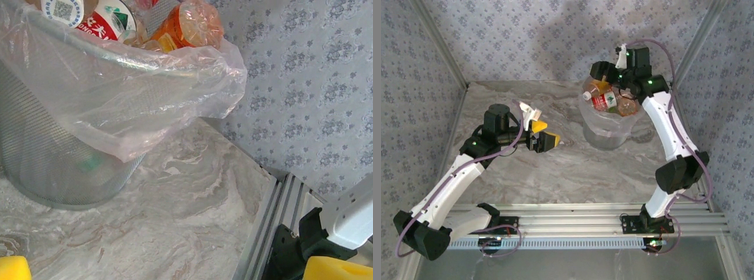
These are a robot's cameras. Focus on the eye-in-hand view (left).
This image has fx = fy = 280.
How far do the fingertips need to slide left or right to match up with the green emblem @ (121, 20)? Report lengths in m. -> left 0.047
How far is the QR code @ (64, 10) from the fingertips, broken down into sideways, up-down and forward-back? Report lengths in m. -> left 0.074 / up 0.090 / forward 0.159
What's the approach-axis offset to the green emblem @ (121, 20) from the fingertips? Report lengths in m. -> 0.257
